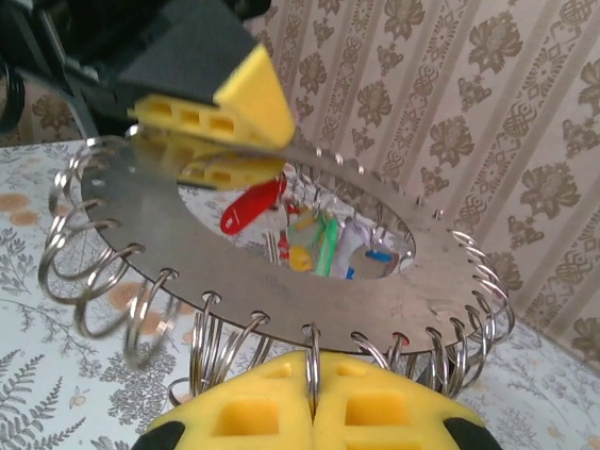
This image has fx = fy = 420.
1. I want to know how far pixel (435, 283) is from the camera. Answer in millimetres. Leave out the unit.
134
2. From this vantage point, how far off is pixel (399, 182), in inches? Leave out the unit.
25.7
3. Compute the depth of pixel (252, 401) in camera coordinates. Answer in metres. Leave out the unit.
0.071
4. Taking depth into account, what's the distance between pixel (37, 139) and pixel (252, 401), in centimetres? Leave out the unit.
78.1
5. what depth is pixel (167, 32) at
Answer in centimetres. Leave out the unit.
15.7
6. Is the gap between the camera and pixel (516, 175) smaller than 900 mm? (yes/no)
Yes
